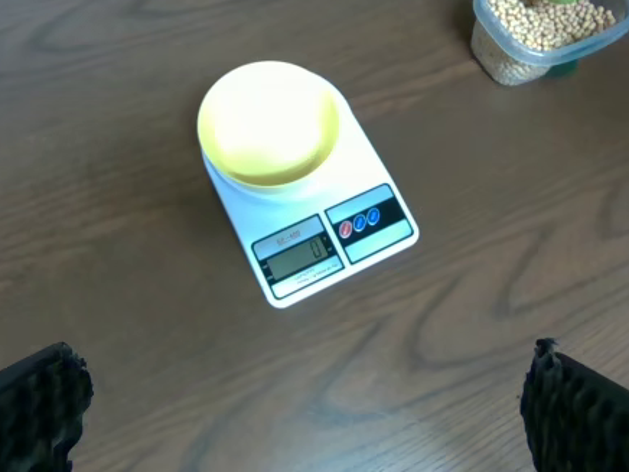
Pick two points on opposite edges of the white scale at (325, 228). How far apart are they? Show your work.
Physical size: about 15.1 cm
Opposite edges: (235, 230), (378, 158)
Size in the image = sqrt((378 - 235)^2 + (230 - 158)^2) = 160 px
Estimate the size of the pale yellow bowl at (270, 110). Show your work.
Physical size: about 11.8 cm
Opposite edges: (198, 125), (338, 125)
Size in the image = 338 - 198 = 140 px
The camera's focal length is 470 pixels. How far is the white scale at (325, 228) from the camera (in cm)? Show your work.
Distance = focal length * physical size / size in the image = 470 * 15.1 / 160 = 44.4 cm
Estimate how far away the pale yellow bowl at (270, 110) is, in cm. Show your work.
Distance = focal length * physical size / size in the image = 470 * 11.8 / 140 = 39.6 cm
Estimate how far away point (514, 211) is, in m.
0.460
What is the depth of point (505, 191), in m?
0.468
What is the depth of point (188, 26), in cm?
52.3
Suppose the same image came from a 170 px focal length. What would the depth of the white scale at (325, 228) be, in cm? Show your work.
Distance = focal length * physical size / size in the image = 170 * 15.1 / 160 = 16.0 cm
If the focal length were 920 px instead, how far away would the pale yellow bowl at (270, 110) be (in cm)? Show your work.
Distance = focal length * physical size / size in the image = 920 * 11.8 / 140 = 77.5 cm
